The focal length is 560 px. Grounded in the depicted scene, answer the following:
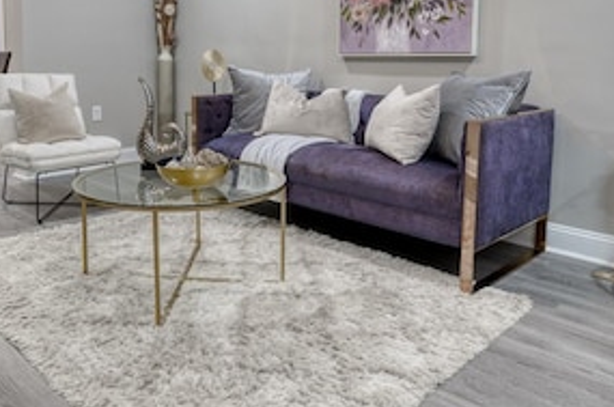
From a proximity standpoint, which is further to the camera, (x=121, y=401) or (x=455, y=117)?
(x=455, y=117)

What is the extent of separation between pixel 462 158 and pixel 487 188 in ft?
0.51

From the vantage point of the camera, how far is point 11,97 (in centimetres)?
320

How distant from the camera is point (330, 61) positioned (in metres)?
3.74

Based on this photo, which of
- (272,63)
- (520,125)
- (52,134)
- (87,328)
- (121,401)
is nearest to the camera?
(121,401)

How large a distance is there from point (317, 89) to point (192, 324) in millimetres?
2150

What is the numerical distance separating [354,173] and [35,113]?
1971 millimetres

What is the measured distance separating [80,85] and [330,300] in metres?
3.17

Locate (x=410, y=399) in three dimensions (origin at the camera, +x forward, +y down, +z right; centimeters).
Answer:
(176, 54, 28)

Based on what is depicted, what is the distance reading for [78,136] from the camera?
11.2 feet

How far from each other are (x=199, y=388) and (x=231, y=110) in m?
2.32

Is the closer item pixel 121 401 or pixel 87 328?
pixel 121 401

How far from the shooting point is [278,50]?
13.2 feet

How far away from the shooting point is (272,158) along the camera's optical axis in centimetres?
309

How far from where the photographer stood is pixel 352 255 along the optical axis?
281cm

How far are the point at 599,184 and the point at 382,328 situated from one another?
4.66ft

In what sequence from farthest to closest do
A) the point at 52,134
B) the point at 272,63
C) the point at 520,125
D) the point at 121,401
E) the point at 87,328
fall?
the point at 272,63 > the point at 52,134 > the point at 520,125 > the point at 87,328 > the point at 121,401

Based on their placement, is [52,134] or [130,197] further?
[52,134]

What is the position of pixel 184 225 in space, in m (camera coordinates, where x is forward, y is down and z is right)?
(3.15, 0.10, -0.70)

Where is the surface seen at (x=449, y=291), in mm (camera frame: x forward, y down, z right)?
(2483, 335, 560)

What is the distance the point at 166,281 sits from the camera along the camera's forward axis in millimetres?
2422

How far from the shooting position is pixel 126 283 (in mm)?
2381

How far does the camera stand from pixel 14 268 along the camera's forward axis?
2.49 metres
